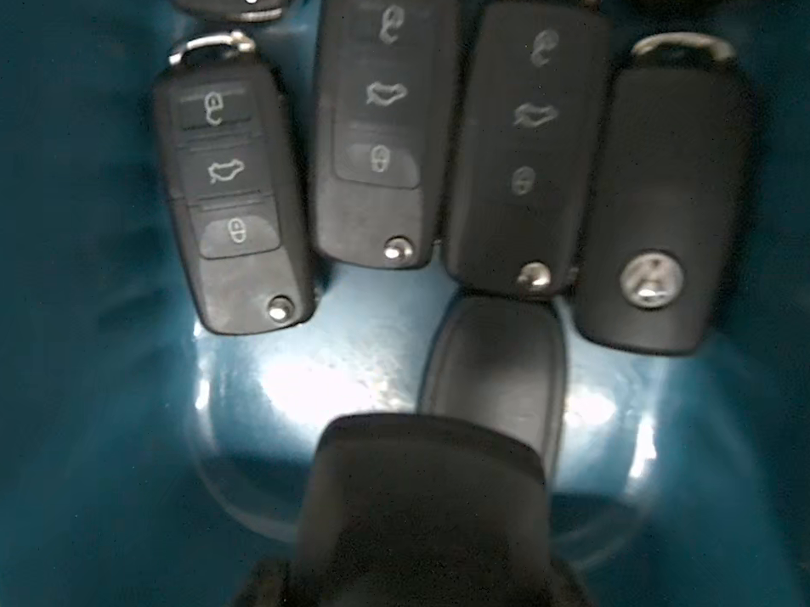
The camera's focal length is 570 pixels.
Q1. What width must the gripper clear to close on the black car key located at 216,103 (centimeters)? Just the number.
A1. 3.3

